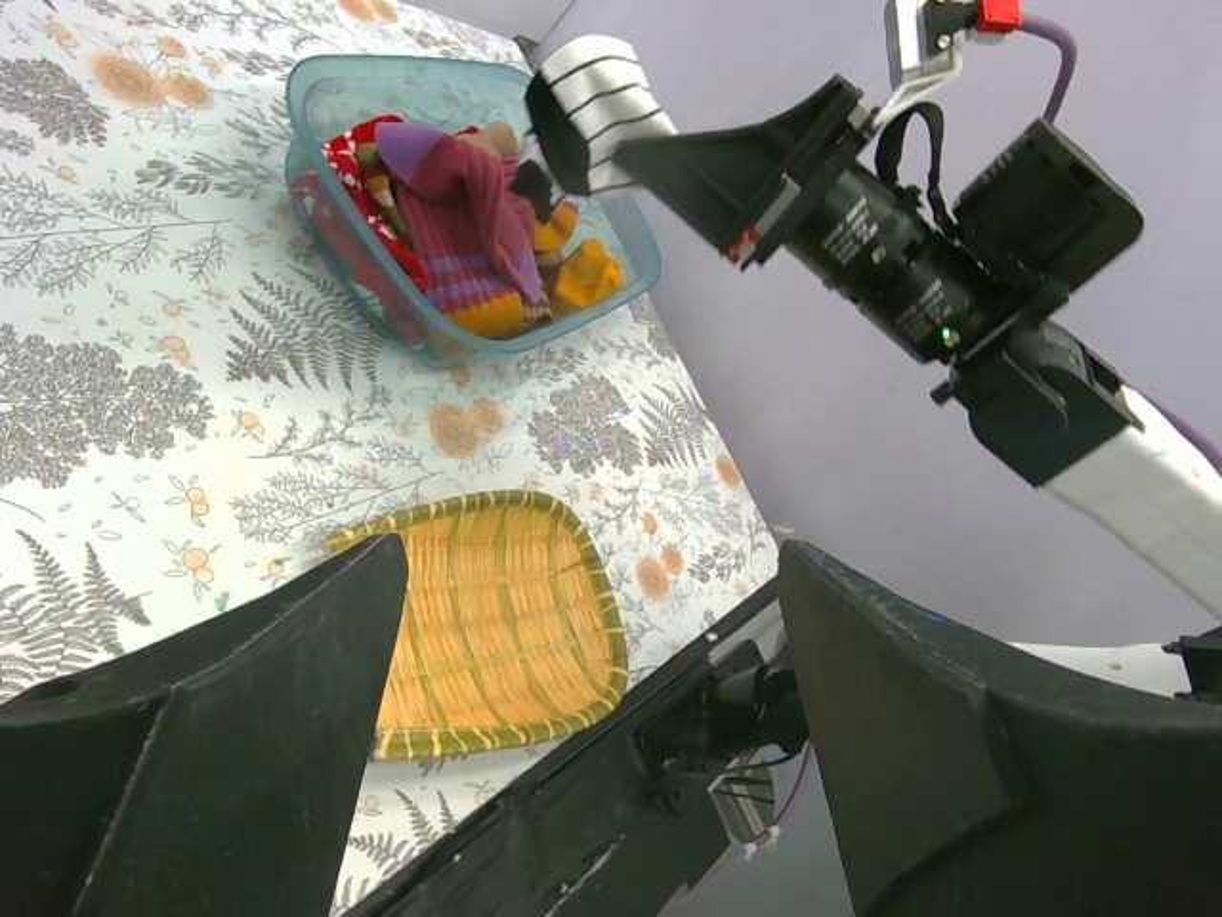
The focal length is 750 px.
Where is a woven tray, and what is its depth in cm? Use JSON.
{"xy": [510, 654], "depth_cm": 50.2}
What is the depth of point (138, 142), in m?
0.474
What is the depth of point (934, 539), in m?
0.775
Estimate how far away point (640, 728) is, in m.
0.562
